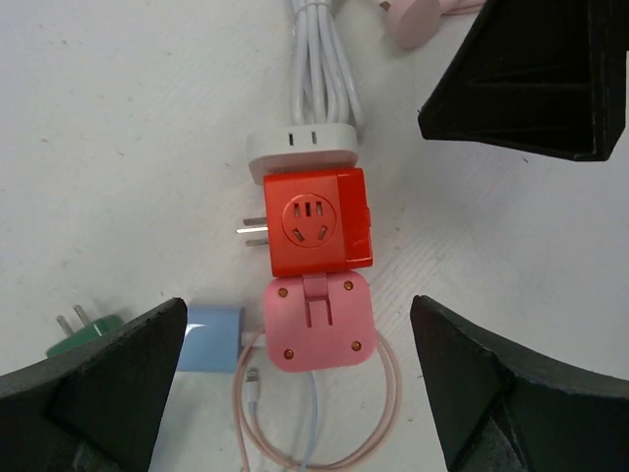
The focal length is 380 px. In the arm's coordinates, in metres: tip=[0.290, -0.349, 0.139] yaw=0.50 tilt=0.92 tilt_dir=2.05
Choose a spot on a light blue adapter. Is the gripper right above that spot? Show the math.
Light blue adapter: pixel (211, 337)
Spot straight below the gripper: (301, 291)
Error right in the picture: about -0.057 m
Error up in the picture: about -0.031 m
Picture right, in the arm's axes = (cos(yaw), sin(yaw)) = (cos(0.50), sin(0.50)) = (0.878, 0.479)
Picture up, in the arm's axes = (-sin(yaw), cos(yaw)) = (-0.479, 0.878)
Move = error right * picture right + error up * picture up = -0.057 * (0.878, 0.479) + (-0.031) * (-0.479, 0.878) = (-0.035, -0.055) m
New position = tip + move = (0.290, -0.349) + (-0.035, -0.055) = (0.255, -0.404) m
Length of the move = sqrt((-0.035)^2 + (-0.055)^2) = 0.065 m
Lined up (within 0.02 m)? 0.065 >= 0.02, so no
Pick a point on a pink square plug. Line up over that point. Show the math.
Pink square plug: pixel (318, 321)
Spot straight below the gripper: (301, 291)
Error right in the picture: about 0.010 m
Error up in the picture: about -0.018 m
Picture right, in the arm's axes = (cos(yaw), sin(yaw)) = (cos(0.50), sin(0.50)) = (0.878, 0.479)
Picture up, in the arm's axes = (-sin(yaw), cos(yaw)) = (-0.479, 0.878)
Move = error right * picture right + error up * picture up = 0.010 * (0.878, 0.479) + (-0.018) * (-0.479, 0.878) = (0.017, -0.011) m
New position = tip + move = (0.290, -0.349) + (0.017, -0.011) = (0.307, -0.360) m
Length of the move = sqrt(0.017^2 + (-0.011)^2) = 0.02025 m
Lined up to begin with (within 0.02 m)? 0.02025 >= 0.02, so no
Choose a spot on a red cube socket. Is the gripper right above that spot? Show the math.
Red cube socket: pixel (316, 221)
Spot straight below the gripper: (301, 291)
Error right in the picture: about 0.009 m
Error up in the picture: about 0.039 m
Picture right, in the arm's axes = (cos(yaw), sin(yaw)) = (cos(0.50), sin(0.50)) = (0.878, 0.479)
Picture up, in the arm's axes = (-sin(yaw), cos(yaw)) = (-0.479, 0.878)
Move = error right * picture right + error up * picture up = 0.009 * (0.878, 0.479) + 0.039 * (-0.479, 0.878) = (-0.011, 0.039) m
New position = tip + move = (0.290, -0.349) + (-0.011, 0.039) = (0.279, -0.310) m
Length of the move = sqrt((-0.011)^2 + 0.039^2) = 0.041 m
Lined up (within 0.02 m)? 0.041 >= 0.02, so no
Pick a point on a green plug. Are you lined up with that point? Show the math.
Green plug: pixel (84, 332)
Spot straight below the gripper: (301, 291)
Error right in the picture: about -0.137 m
Error up in the picture: about -0.028 m
Picture right, in the arm's axes = (cos(yaw), sin(yaw)) = (cos(0.50), sin(0.50)) = (0.878, 0.479)
Picture up, in the arm's axes = (-sin(yaw), cos(yaw)) = (-0.479, 0.878)
Move = error right * picture right + error up * picture up = -0.137 * (0.878, 0.479) + (-0.028) * (-0.479, 0.878) = (-0.107, -0.090) m
New position = tip + move = (0.290, -0.349) + (-0.107, -0.090) = (0.183, -0.439) m
Length of the move = sqrt((-0.107)^2 + (-0.090)^2) = 0.140 m
Lined up (within 0.02 m)? 0.140 >= 0.02, so no
